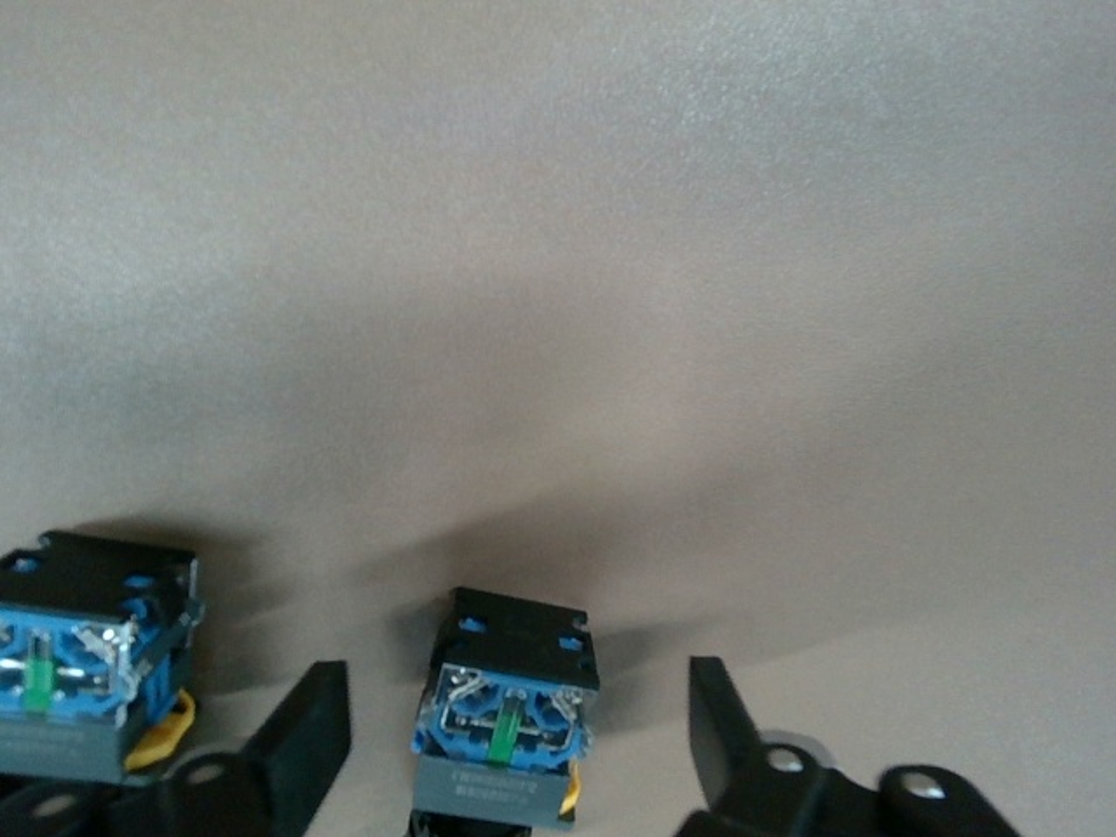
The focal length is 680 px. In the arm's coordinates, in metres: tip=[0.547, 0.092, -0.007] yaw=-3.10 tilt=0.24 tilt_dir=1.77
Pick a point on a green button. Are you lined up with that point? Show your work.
Green button: at (506, 719)
Spot straight below the gripper: (521, 681)
Offset right in the picture ~ -0.003 m
Offset up in the picture ~ 0.007 m (measured parallel to the ground, though from here the point appears below the landing spot)
Picture right, in the arm's axes = (cos(yaw), sin(yaw)) = (cos(-3.10), sin(-3.10)) = (-0.999, -0.042)
Picture up, in the arm's axes = (-sin(yaw), cos(yaw)) = (0.042, -0.999)
Move = offset right * picture right + offset up * picture up = -0.003 * (-0.999, -0.042) + 0.007 * (0.042, -0.999) = (0.003, -0.007) m
Goal = tip + move = (0.547, 0.092) + (0.003, -0.007) = (0.550, 0.085) m
Length of the move = sqrt(0.003**2 + (-0.007)**2) = 0.008 m
Lined up (within 0.02 m)? 0.008 < 0.02, so yes
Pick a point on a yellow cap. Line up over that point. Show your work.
Yellow cap: at (163, 733)
Spot straight below the gripper: (521, 681)
Offset right in the picture ~ -0.078 m
Offset up in the picture ~ 0.002 m
Picture right, in the arm's axes = (cos(yaw), sin(yaw)) = (cos(-3.10), sin(-3.10)) = (-0.999, -0.042)
Picture up, in the arm's axes = (-sin(yaw), cos(yaw)) = (0.042, -0.999)
Move = offset right * picture right + offset up * picture up = -0.078 * (-0.999, -0.042) + 0.002 * (0.042, -0.999) = (0.078, 0.001) m
Goal = tip + move = (0.547, 0.092) + (0.078, 0.001) = (0.625, 0.093) m
Length of the move = sqrt(0.078**2 + 0.001**2) = 0.078 m
Lined up already (within 0.02 m)? 0.078 >= 0.02, so no
